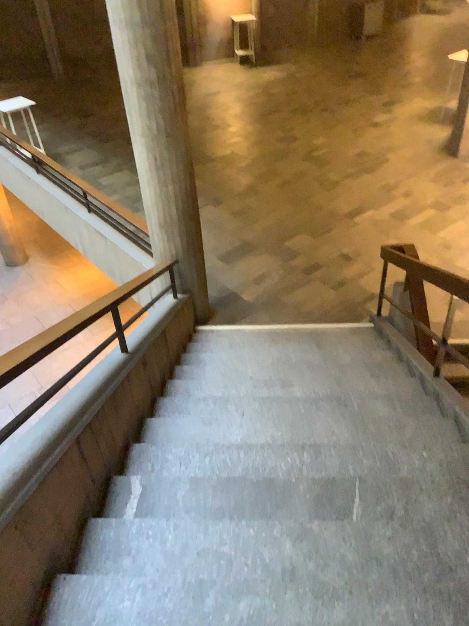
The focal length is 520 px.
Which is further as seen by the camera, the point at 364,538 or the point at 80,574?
the point at 364,538

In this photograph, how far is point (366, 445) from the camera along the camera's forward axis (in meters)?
2.88

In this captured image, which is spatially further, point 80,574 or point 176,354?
point 176,354

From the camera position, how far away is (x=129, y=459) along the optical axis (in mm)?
2807

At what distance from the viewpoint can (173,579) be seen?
190 centimetres

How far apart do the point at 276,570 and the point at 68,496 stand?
2.85 feet

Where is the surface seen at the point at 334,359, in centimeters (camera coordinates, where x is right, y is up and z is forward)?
(86, -45, 438)

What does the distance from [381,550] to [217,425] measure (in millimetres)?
1351

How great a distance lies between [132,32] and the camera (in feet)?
13.1

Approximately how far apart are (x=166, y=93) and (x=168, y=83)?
0.26ft

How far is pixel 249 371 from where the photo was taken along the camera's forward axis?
4.18 m

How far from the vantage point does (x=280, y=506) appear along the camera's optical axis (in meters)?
2.35

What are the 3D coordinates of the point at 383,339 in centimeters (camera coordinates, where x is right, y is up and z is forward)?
(141, -32, 487)

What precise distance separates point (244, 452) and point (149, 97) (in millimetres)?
3069

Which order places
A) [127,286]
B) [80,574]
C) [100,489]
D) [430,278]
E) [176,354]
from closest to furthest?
1. [80,574]
2. [100,489]
3. [127,286]
4. [430,278]
5. [176,354]

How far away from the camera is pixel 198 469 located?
8.80ft

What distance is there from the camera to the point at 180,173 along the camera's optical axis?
4.77 meters

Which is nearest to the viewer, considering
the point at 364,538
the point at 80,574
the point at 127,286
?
the point at 80,574

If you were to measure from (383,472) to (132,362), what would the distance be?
5.08ft

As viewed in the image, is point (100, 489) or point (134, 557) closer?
point (134, 557)

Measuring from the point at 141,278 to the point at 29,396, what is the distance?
1527mm

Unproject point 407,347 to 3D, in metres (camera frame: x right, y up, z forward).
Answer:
(1.52, -0.36, 4.51)

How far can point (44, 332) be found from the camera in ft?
7.23
